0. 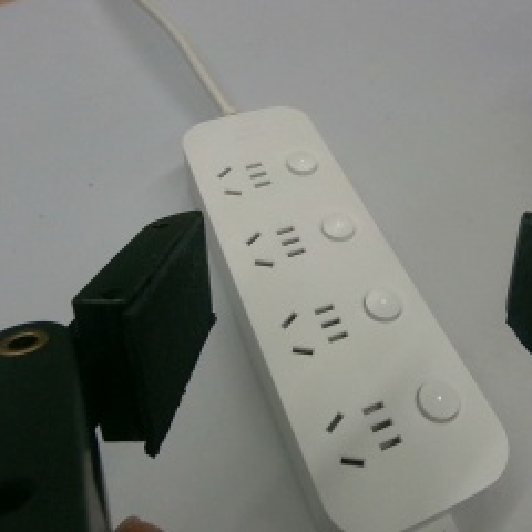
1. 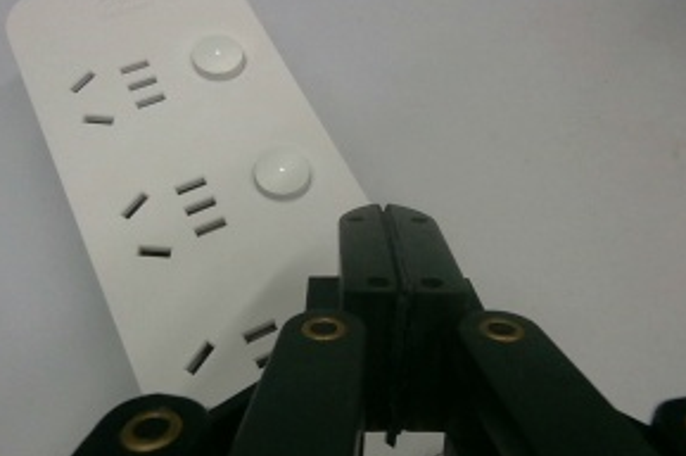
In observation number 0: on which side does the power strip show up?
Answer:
Right.
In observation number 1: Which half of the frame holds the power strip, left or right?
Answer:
Left.
